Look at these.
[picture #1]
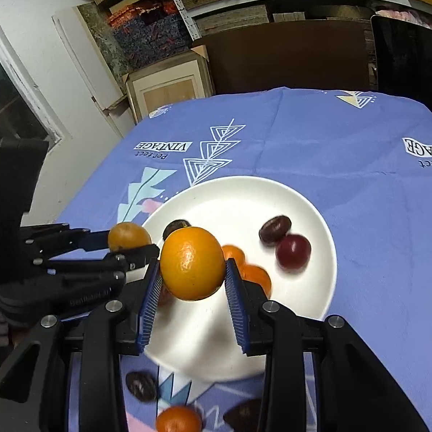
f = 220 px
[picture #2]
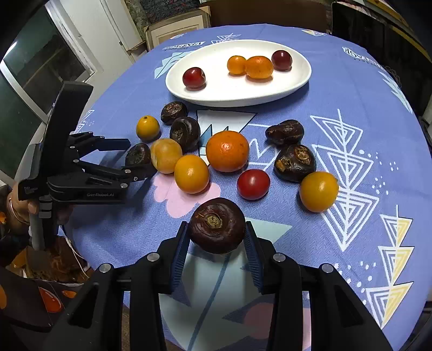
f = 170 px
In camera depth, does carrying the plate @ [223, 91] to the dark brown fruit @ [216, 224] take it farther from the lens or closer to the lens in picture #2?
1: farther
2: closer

2: closer

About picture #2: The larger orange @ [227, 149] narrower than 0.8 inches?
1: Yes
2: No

2: No

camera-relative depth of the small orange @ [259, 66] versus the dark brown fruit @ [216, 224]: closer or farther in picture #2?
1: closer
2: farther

2: farther

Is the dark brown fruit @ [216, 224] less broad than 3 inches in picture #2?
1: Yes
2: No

1: Yes

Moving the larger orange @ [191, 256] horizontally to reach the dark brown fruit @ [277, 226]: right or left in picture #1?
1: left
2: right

2: right

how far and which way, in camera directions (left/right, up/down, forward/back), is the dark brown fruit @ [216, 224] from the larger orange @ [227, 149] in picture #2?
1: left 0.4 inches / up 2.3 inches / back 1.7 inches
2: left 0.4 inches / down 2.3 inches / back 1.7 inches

2: left 0.4 inches / down 2.3 inches / back 1.7 inches

